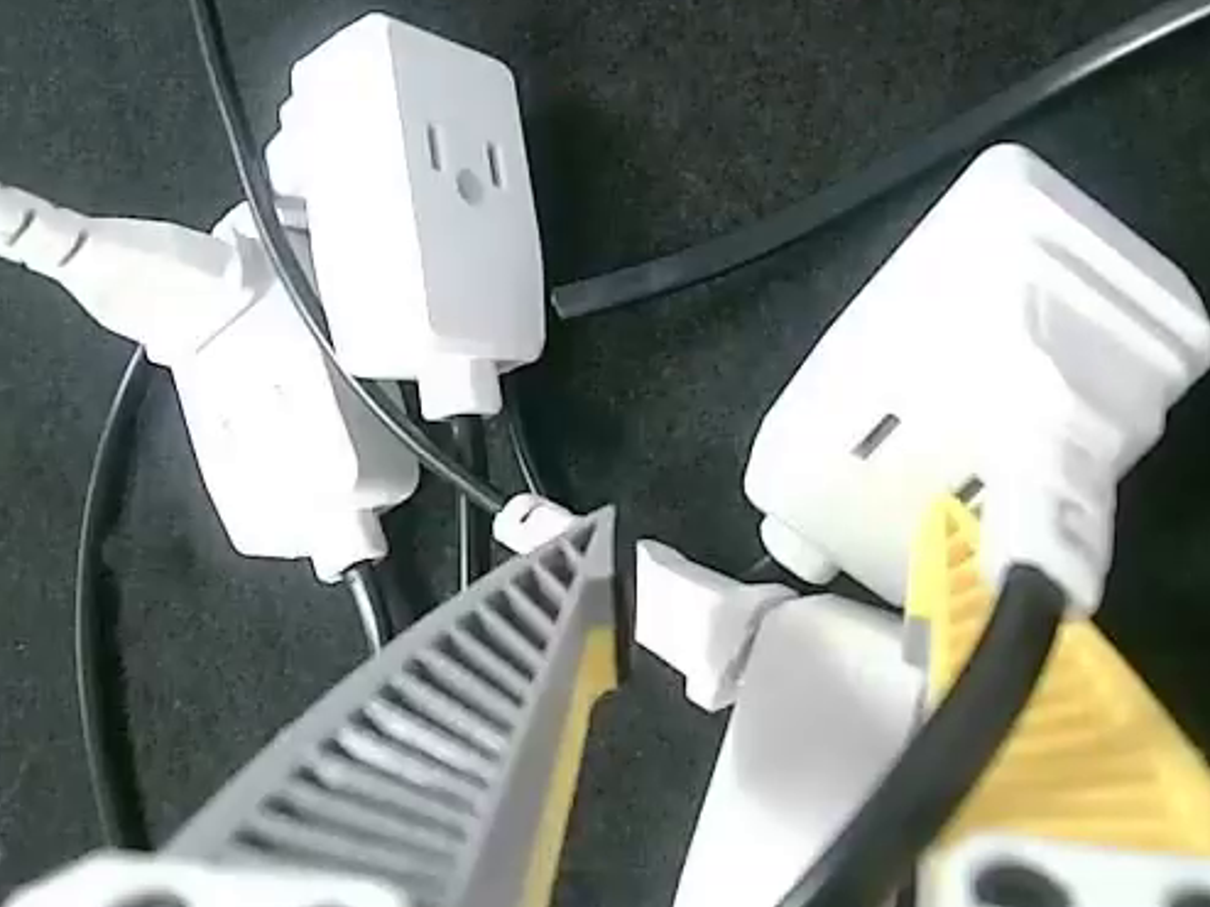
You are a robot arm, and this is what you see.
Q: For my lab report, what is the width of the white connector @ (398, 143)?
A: Something like 3.1 centimeters.
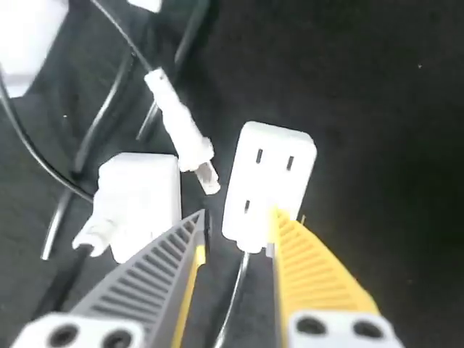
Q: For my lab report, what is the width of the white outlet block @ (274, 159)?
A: Something like 3.1 centimeters.
